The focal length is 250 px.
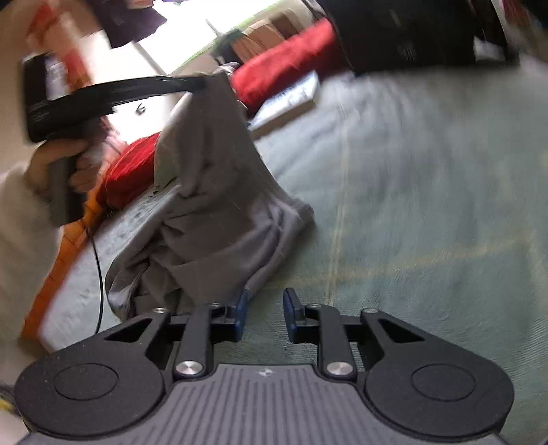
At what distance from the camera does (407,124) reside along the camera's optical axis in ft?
0.81

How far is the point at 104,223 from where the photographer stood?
1313 millimetres

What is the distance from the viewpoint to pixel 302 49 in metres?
0.64

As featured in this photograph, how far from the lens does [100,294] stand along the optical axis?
0.48 metres

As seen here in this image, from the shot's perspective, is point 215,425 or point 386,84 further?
point 386,84

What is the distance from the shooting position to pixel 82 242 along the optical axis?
1.21 m

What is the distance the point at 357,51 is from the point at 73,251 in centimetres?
156.7

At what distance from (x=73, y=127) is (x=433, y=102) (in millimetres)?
404

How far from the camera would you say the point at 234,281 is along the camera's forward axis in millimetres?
202

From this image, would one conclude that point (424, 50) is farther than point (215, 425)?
Yes

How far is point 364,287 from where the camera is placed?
0.516 feet

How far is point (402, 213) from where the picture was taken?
0.581 ft

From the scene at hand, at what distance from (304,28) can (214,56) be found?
0.76 meters

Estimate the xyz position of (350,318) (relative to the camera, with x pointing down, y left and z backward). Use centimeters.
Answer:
(3.0, -3.1, -8.7)

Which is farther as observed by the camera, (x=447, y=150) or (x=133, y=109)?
(x=133, y=109)

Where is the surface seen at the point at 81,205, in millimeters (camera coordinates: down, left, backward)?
(-31, 191, -212)

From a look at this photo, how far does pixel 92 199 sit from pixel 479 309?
1737mm

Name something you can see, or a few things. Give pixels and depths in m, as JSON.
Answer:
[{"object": "pale green bed", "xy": [427, 205], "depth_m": 0.167}, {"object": "crumpled grey cotton garment", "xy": [212, 212], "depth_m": 0.234}]
